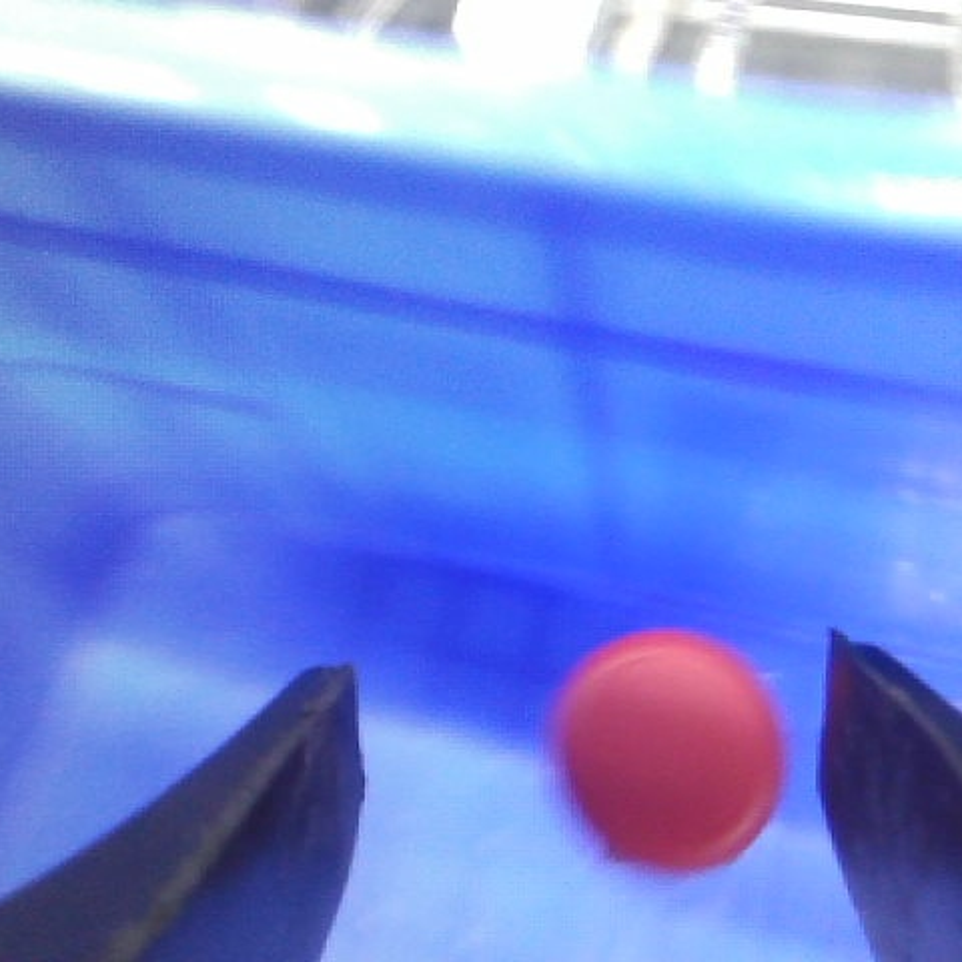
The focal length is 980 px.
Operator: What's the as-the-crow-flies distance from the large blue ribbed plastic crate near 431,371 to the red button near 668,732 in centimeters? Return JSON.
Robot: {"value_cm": 7.6}
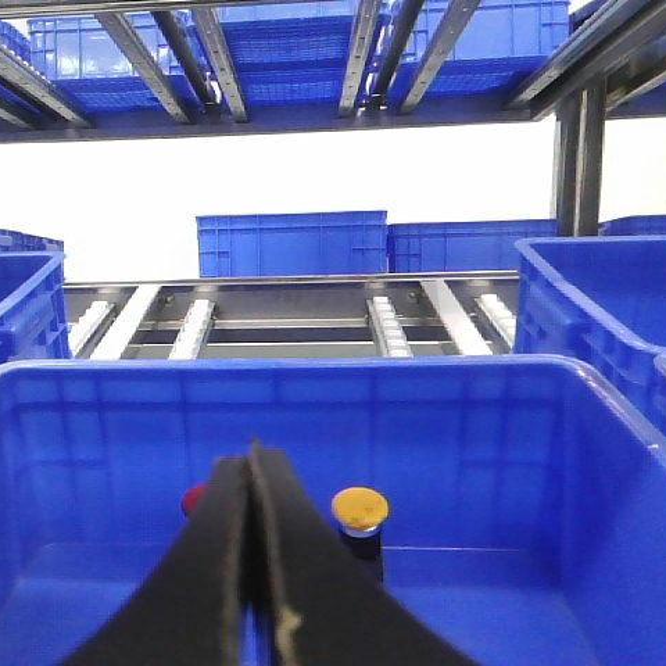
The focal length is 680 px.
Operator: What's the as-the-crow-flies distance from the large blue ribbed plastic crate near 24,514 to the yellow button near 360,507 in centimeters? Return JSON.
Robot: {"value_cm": 25.9}
